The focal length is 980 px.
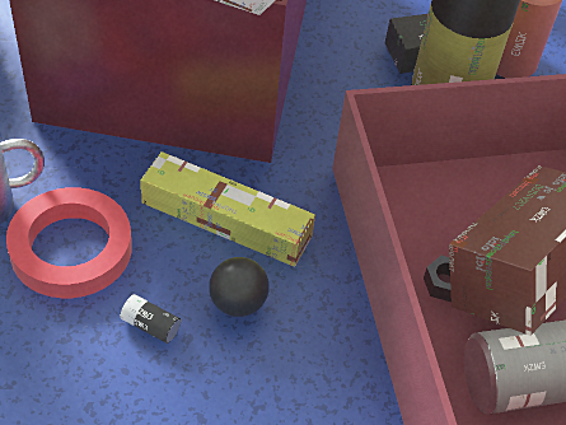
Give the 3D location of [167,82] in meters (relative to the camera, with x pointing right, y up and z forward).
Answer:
(-0.116, 0.131, 0.997)

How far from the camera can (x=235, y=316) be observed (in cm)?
92.5

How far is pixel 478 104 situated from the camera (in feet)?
3.35

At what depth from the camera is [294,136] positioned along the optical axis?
1.09 metres

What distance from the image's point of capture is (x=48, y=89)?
1.03 m

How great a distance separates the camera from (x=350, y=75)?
3.807ft

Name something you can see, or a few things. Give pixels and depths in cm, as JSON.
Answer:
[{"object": "can", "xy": [533, 367], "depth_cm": 85.0}]

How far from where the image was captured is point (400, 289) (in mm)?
856

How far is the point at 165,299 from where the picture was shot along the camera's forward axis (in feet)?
3.13

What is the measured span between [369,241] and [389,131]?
0.472 feet

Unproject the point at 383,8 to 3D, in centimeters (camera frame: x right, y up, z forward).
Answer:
(12.7, 25.9, 124.0)

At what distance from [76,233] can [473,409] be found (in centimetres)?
42.4

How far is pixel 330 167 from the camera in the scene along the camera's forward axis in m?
1.07
